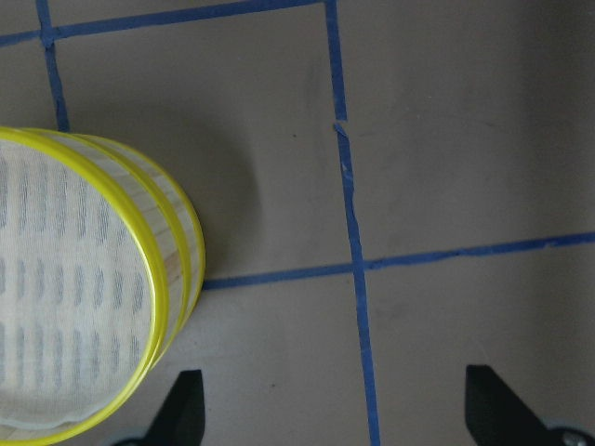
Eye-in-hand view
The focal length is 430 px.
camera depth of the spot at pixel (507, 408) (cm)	11.8
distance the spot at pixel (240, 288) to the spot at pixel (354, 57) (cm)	24.6
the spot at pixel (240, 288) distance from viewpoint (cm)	43.1
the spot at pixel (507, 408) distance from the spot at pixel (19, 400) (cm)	35.0
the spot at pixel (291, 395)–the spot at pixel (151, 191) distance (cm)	26.2
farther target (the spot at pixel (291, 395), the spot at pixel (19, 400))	spot at pixel (291, 395)
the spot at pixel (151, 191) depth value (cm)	32.2
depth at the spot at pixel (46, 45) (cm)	39.8
